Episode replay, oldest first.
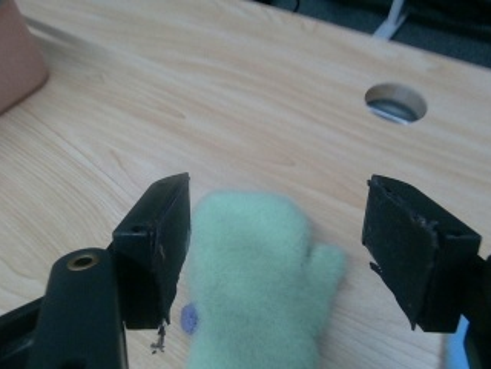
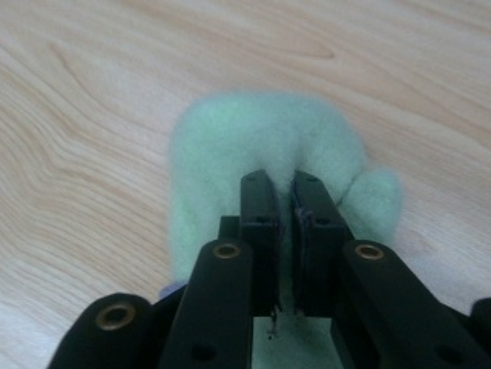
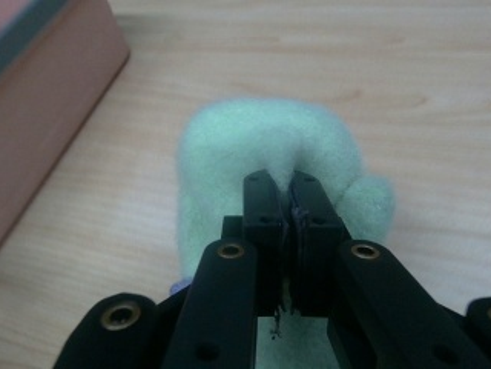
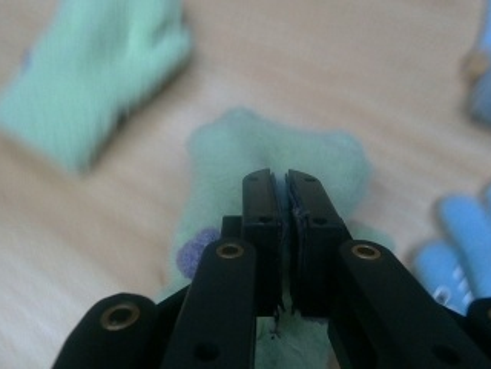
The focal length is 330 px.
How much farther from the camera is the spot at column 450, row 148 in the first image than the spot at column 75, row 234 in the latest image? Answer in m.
0.101
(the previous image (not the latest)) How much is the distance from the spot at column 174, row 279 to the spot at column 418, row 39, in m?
0.248
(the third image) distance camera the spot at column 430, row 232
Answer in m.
0.174
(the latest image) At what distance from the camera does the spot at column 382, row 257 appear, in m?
0.069
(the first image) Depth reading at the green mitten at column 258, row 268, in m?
0.173
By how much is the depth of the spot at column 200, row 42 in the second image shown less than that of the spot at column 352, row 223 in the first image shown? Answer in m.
0.052
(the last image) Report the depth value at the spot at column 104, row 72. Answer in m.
0.156
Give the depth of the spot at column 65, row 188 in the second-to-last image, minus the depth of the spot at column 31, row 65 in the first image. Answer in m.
-0.041
